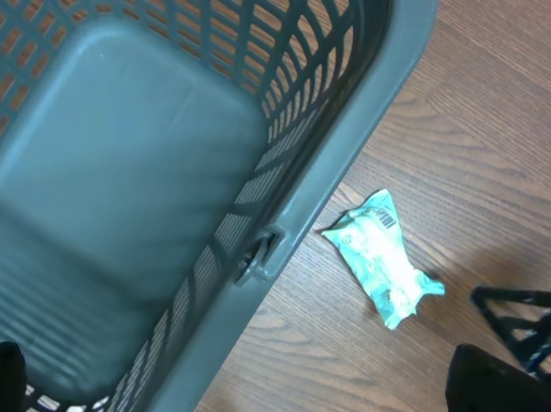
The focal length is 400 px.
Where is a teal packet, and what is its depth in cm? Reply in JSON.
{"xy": [365, 234], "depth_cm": 43.8}
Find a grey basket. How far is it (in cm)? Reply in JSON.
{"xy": [95, 152], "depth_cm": 41.7}
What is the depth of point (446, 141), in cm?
44.0
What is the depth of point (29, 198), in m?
0.417
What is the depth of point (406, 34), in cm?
15.7
